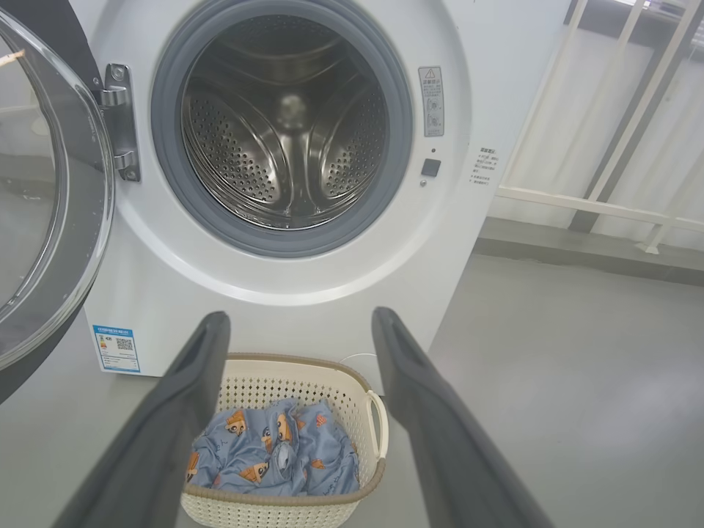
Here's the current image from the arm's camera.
[INFO] excess range of point column 584, row 483 relative to point column 292, row 243 (mm): 123
[INFO] distance camera to point column 42, row 449 (mm): 496
[INFO] dist point column 584, row 483 to point column 42, row 449 (mm): 883
